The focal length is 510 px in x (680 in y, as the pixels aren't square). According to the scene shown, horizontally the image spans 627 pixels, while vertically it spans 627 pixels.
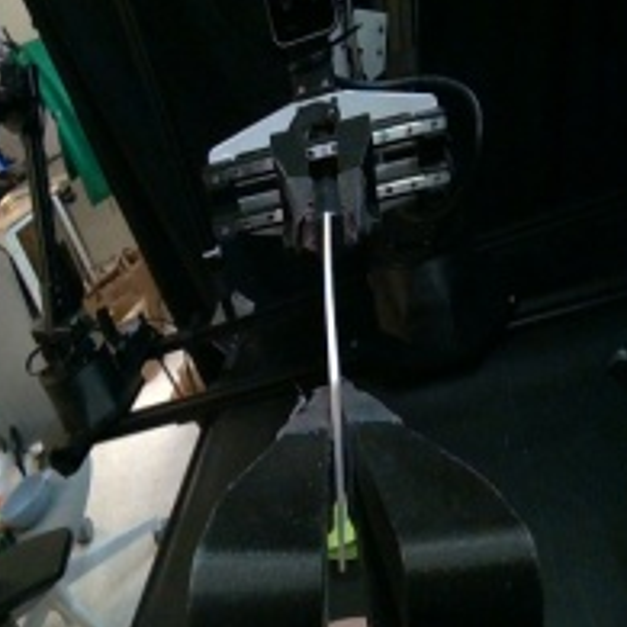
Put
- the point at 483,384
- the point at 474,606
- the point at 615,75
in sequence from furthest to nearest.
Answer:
the point at 615,75 > the point at 483,384 > the point at 474,606

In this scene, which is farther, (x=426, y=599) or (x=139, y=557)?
(x=139, y=557)

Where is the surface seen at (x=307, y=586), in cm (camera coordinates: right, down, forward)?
(-0.1, 2.9, 7.0)

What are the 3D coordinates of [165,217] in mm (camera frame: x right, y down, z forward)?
(-238, -116, 817)

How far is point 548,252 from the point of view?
71.6 cm

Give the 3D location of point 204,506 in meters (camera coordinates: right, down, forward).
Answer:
(-0.128, 0.170, 0.583)

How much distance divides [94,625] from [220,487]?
1.39 meters

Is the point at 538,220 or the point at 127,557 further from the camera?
the point at 127,557

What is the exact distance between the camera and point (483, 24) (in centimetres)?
67.6

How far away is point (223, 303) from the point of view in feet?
2.85

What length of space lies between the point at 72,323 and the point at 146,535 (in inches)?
57.49

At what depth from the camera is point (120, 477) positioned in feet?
7.63

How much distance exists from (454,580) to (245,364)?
727mm

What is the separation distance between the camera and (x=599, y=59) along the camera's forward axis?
68.2 centimetres

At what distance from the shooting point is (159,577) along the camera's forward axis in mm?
524

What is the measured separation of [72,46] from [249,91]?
247 millimetres

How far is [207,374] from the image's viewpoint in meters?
0.82

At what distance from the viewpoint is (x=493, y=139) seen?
0.73m

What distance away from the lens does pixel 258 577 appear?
71 millimetres

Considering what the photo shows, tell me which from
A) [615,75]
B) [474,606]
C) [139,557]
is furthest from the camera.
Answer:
[139,557]

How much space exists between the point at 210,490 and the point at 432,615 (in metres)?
0.56

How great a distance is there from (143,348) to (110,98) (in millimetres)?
297

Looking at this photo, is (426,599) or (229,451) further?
(229,451)
